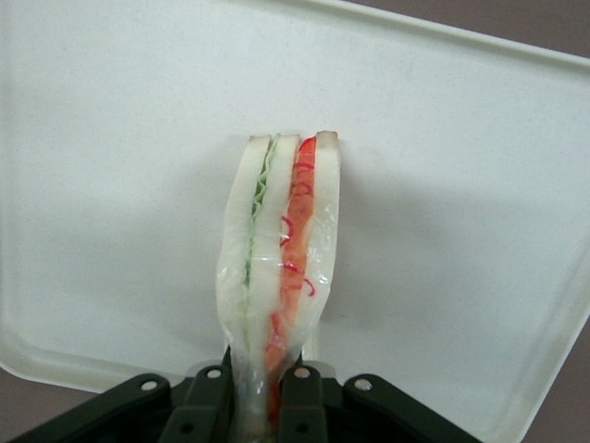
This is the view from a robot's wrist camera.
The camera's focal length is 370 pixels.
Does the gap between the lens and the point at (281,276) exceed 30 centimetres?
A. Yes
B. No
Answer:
B
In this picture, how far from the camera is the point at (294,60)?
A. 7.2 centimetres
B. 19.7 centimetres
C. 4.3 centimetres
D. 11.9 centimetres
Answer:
B
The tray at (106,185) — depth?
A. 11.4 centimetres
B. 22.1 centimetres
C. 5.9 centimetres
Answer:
B
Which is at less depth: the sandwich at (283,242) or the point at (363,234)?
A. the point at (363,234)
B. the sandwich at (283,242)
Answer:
B
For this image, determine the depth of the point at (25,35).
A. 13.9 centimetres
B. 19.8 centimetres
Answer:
B
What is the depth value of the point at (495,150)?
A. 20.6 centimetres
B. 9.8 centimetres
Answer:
A
